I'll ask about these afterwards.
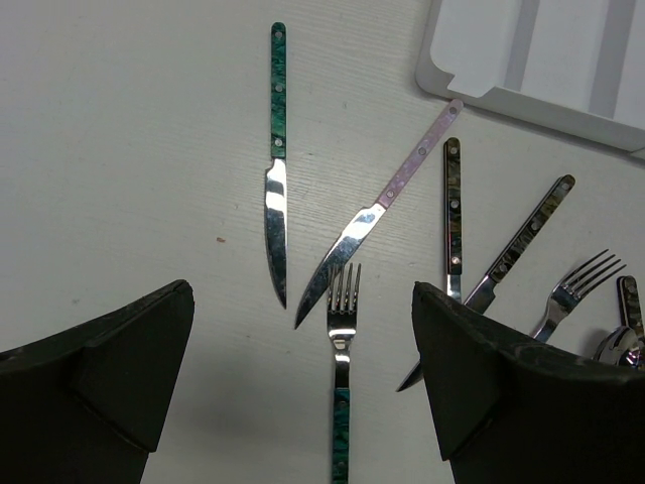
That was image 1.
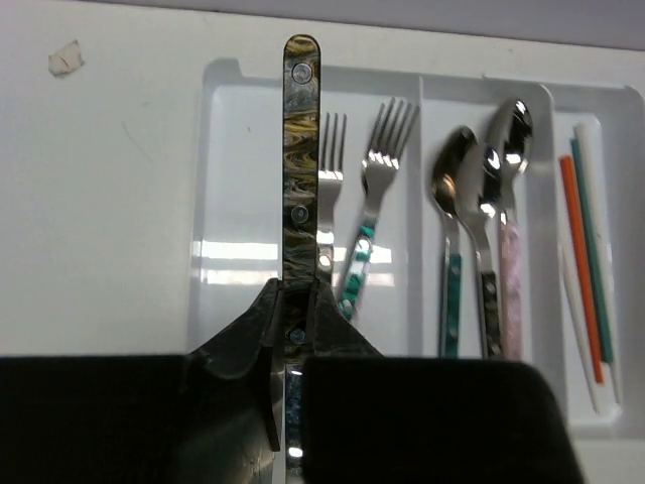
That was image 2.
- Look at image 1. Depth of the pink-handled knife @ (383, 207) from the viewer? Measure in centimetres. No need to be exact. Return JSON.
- {"estimate_cm": 33}
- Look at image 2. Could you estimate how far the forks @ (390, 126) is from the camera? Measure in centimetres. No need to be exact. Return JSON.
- {"estimate_cm": 31}
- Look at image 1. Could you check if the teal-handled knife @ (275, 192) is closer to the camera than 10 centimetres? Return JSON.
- {"estimate": false}
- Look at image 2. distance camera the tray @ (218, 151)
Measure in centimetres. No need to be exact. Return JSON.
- {"estimate_cm": 30}
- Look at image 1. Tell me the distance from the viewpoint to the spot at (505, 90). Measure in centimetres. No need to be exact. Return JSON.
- {"estimate_cm": 31}
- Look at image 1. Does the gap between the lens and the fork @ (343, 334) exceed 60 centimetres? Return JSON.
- {"estimate": false}
